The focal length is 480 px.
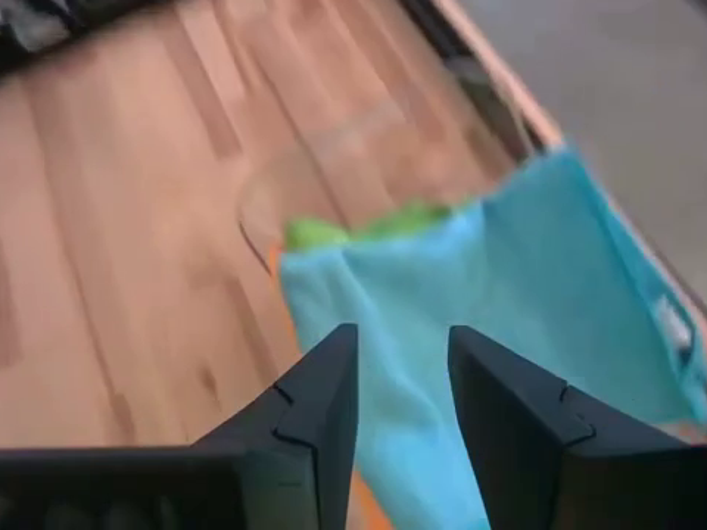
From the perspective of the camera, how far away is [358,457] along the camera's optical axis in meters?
0.21

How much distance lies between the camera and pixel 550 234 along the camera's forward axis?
255mm

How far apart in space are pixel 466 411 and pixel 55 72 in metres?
0.54

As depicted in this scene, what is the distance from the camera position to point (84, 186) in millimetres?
421

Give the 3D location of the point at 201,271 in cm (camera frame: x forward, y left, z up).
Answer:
(37.5, 11.8, -0.5)

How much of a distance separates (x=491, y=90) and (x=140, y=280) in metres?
0.32

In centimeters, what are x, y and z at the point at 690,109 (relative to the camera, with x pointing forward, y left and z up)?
(123.3, -89.9, 41.5)

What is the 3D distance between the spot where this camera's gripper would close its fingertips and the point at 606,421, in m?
0.05

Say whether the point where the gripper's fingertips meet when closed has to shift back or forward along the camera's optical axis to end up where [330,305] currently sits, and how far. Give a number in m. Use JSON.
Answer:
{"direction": "forward", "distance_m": 0.119}

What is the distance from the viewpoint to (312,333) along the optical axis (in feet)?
0.74

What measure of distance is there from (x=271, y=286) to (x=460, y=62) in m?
0.24

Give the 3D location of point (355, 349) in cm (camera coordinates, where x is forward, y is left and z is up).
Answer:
(9.5, -0.1, -1.7)

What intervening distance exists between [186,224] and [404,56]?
0.766 ft

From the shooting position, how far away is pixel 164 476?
0.04m

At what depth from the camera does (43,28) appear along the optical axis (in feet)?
1.50

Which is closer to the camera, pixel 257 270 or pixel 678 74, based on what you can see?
pixel 257 270

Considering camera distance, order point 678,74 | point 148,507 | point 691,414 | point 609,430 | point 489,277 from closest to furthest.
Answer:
point 148,507 → point 609,430 → point 691,414 → point 489,277 → point 678,74

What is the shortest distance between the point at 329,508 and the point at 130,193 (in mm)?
401

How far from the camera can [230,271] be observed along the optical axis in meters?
0.37

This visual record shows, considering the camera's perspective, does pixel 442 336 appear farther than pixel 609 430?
Yes

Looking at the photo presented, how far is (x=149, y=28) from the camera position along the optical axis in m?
0.47

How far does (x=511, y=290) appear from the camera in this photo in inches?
10.45

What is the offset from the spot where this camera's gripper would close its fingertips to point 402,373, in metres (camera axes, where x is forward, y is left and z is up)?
(0.111, -0.008, -0.031)

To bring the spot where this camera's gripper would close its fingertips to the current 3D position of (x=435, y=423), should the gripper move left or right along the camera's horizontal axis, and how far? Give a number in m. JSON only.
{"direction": "right", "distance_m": 0.022}

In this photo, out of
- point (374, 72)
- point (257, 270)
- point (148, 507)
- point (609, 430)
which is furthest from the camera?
point (374, 72)

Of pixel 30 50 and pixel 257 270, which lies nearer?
pixel 257 270

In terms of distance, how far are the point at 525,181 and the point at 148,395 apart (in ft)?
0.96
